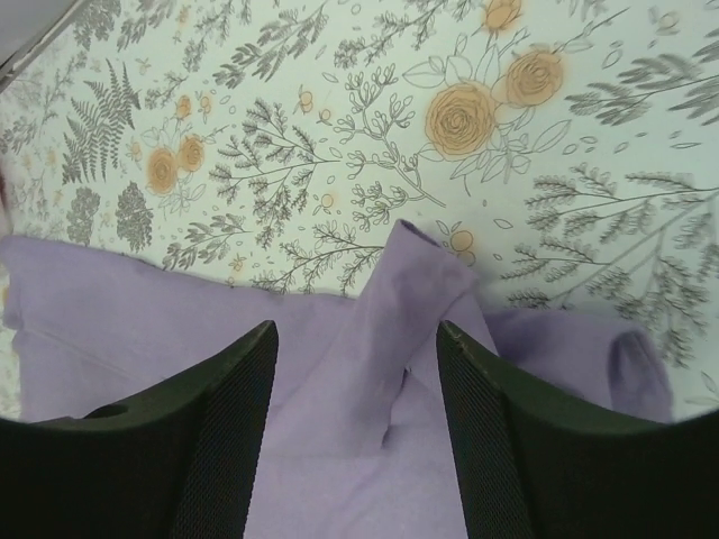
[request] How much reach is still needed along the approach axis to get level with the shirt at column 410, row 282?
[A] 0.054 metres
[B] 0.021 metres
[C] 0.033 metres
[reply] [A]
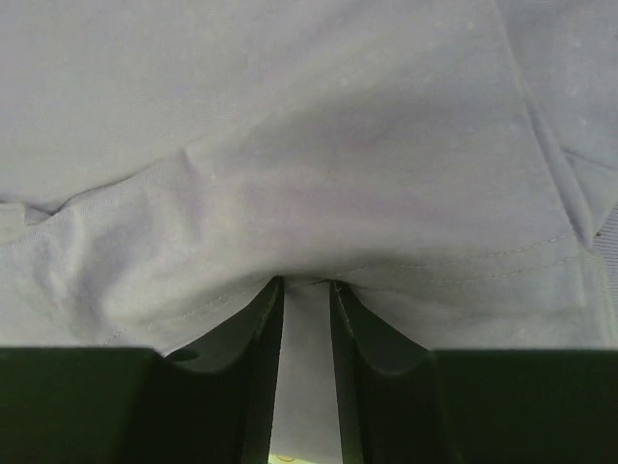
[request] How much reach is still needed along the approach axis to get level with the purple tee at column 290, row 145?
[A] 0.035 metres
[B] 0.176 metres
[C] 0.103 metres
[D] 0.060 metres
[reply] [A]
